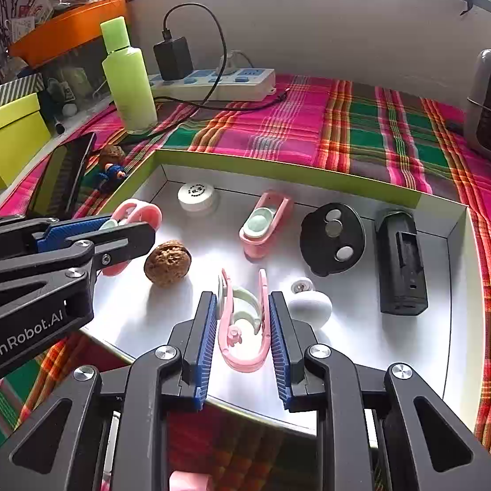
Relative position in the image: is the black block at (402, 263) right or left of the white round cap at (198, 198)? right
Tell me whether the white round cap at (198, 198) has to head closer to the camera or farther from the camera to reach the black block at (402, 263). closer
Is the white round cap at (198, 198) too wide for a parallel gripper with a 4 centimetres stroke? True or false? false
